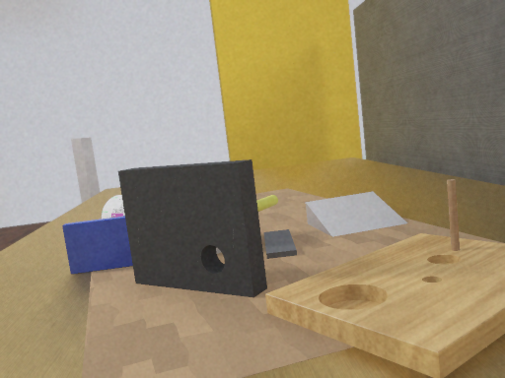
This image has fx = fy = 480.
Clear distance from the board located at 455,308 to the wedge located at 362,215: 10.2 cm
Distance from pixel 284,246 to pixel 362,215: 13.9 cm
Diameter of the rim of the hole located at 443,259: 2.6 cm
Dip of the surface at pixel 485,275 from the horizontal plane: 0 deg
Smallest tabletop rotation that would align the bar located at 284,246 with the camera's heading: 1 deg
